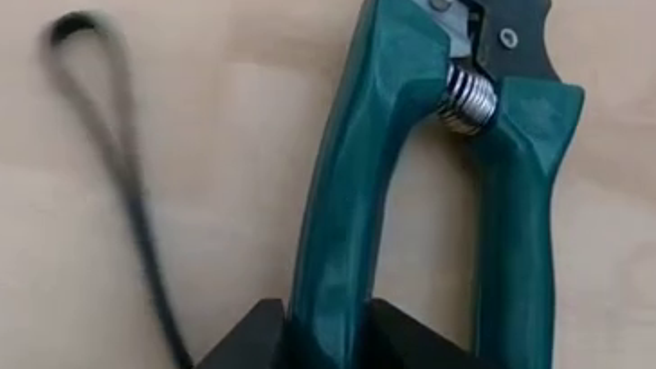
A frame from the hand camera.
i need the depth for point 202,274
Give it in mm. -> Depth: 110mm.
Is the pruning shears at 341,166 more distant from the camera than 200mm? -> No
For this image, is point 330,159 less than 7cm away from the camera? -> No
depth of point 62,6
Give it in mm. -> 120mm.
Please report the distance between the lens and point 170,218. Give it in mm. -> Estimated at 112mm.
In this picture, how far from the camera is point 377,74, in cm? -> Looks like 10.5cm.
